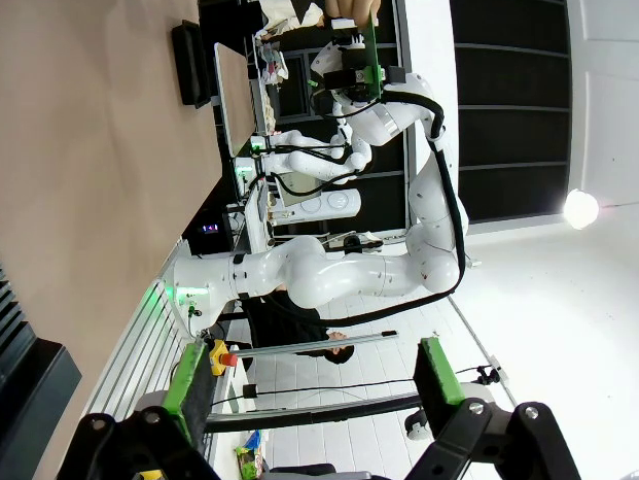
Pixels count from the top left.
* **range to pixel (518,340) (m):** 3.18
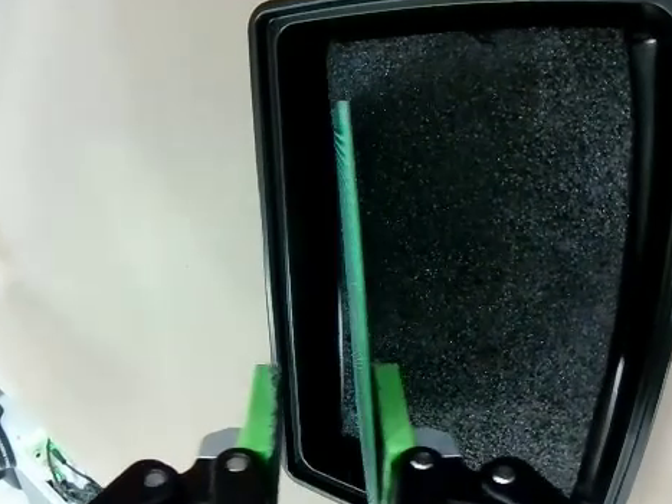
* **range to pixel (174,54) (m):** 0.23
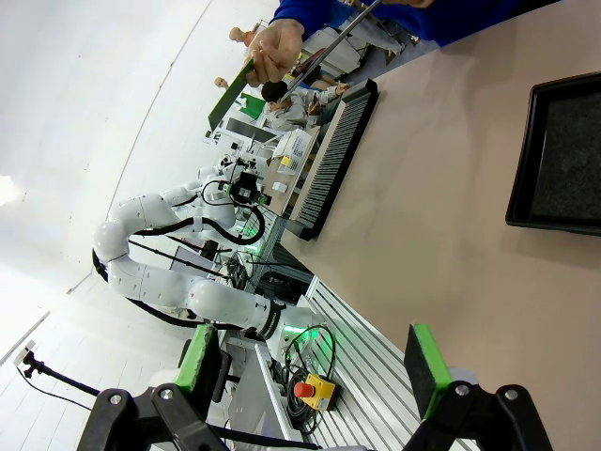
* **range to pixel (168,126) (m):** 4.66
